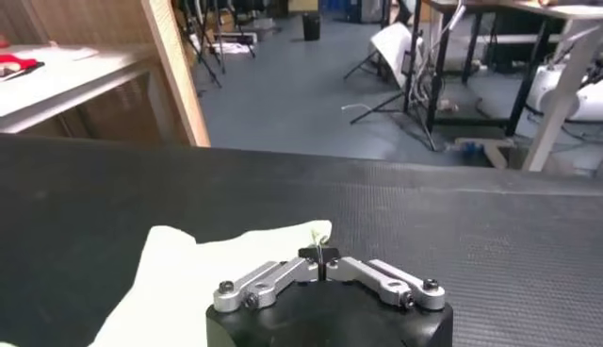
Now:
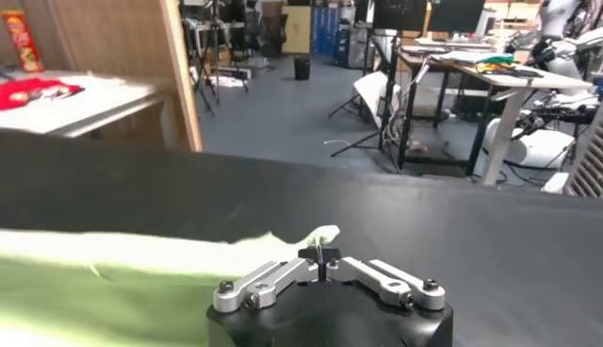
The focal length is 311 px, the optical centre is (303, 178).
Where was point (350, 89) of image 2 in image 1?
[365, 46]
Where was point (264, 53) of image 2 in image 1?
[269, 13]
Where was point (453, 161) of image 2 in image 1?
[490, 121]
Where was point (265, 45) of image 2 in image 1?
[270, 5]
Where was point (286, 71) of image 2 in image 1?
[295, 31]
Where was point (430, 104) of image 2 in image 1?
[457, 56]
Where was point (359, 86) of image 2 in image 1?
[377, 41]
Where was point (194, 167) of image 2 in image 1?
[159, 174]
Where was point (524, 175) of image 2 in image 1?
[576, 132]
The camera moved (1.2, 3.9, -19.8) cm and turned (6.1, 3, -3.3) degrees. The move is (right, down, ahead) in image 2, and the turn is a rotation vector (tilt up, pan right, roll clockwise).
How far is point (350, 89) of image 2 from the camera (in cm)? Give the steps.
Match in image 1: (365, 46)
Lens distortion: small
Without the rotation = (365, 46) rotated by (-6.1, -3, 3.3) degrees = (352, 88)
Parallax in x = 352 − 350 = 2 px, too small to triangulate
Estimated depth ≈ 442.1 cm
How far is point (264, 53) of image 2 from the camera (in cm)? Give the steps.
Match in image 1: (269, 13)
Lens distortion: small
Without the rotation = (269, 13) rotated by (-6.1, -3, 3.3) degrees = (263, 50)
Parallax in y = 50 − 53 = -3 px, too small to triangulate
Estimated depth ≈ 651.1 cm
